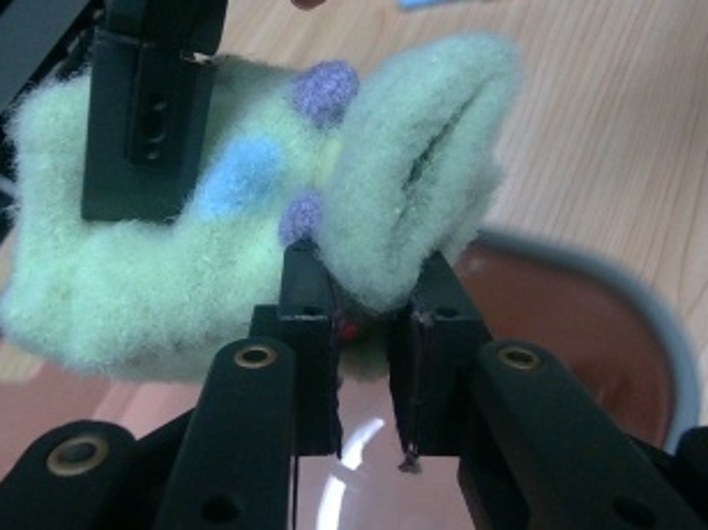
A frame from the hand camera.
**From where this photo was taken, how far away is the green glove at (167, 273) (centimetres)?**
9.7 centimetres

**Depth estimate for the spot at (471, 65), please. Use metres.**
0.083 metres

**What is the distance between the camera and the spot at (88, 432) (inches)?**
2.2 inches

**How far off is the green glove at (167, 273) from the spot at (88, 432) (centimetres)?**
4.4 centimetres

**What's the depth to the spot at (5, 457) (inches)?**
9.5 inches

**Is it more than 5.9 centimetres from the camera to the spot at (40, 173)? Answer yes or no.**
yes

